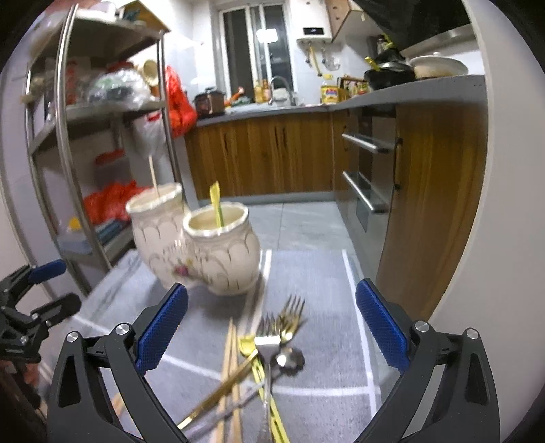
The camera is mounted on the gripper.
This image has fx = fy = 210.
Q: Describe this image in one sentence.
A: A wrist or gripper camera looks across a kitchen at a grey surface with scattered utensils and cream-coloured pots, with wooden cabinets, an oven and a metal shelf rack around it.
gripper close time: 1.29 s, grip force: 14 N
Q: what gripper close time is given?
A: The gripper close time is 1.29 s.
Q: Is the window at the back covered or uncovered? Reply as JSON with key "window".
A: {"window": "uncovered"}
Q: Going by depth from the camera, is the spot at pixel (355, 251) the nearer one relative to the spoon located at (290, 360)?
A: No
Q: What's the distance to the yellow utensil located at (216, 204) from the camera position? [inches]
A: 10.7 inches
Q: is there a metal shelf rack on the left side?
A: Yes, a metal shelf rack stands on the left.
